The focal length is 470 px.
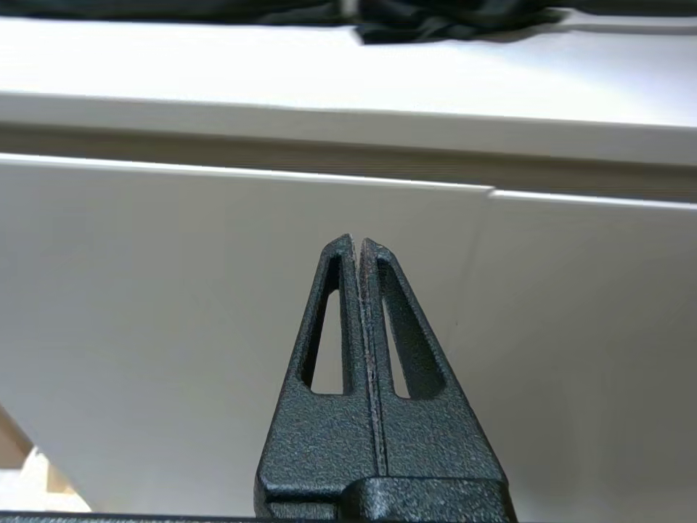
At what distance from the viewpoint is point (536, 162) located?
0.31m

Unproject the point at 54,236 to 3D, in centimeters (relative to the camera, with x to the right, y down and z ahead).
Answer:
(-26.0, -2.2, 39.9)

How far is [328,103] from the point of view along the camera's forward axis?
11.56 inches

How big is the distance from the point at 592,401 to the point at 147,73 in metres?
0.48

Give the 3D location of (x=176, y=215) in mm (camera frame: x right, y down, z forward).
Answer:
(-138, -37, 367)

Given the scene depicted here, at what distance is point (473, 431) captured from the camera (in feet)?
0.24

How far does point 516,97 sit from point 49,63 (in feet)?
1.08

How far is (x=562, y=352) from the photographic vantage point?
42.4cm

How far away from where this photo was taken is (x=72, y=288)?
0.45m

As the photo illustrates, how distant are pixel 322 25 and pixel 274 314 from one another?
25.2cm

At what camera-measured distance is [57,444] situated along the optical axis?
691mm

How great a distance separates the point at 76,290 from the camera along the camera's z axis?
447mm

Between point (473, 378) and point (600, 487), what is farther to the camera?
point (600, 487)

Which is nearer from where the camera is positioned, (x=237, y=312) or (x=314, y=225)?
(x=314, y=225)

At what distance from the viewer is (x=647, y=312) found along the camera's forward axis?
38.0 cm

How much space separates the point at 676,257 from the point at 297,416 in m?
0.36

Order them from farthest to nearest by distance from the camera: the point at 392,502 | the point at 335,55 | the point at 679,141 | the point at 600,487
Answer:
the point at 600,487, the point at 335,55, the point at 679,141, the point at 392,502

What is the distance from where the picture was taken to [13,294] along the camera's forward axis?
464 millimetres

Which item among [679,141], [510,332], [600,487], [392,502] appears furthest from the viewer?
[600,487]

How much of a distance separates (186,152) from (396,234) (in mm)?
165

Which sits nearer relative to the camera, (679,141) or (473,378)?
(679,141)

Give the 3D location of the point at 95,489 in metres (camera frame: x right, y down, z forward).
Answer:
(-0.460, 0.414, 0.816)

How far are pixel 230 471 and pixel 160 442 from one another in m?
0.12
